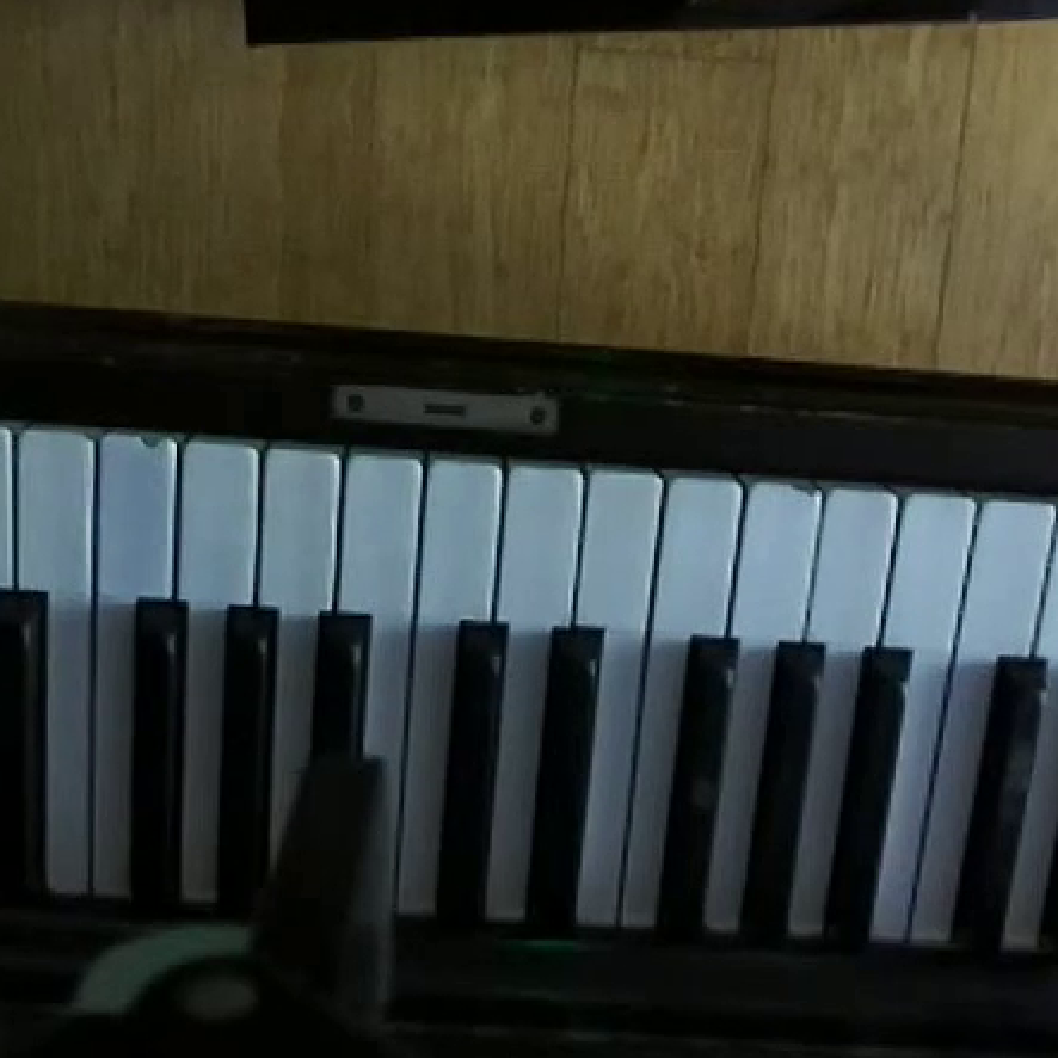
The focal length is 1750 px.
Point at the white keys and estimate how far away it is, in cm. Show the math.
Position in the image: (543, 543)
Edges: (513, 919), (546, 467)
Span in the image = √((546 − 513)² + (919 − 467)²) = 453 px
True span ≈ 14.5 cm
Distance from the camera = focal length × true span ÷ span in the image = 1750 × 14.5 ÷ 453 = 56.0 cm
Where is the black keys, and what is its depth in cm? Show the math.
Position in the image: (786, 784)
Edges: (761, 936), (801, 643)
Span in the image = √((801 − 761)² + (936 − 643)²) = 296 px
True span ≈ 9.7 cm
Distance from the camera = focal length × true span ÷ span in the image = 1750 × 9.7 ÷ 296 = 57.3 cm
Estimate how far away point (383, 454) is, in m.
0.516
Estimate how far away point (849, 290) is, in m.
1.284
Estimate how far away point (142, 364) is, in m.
0.505
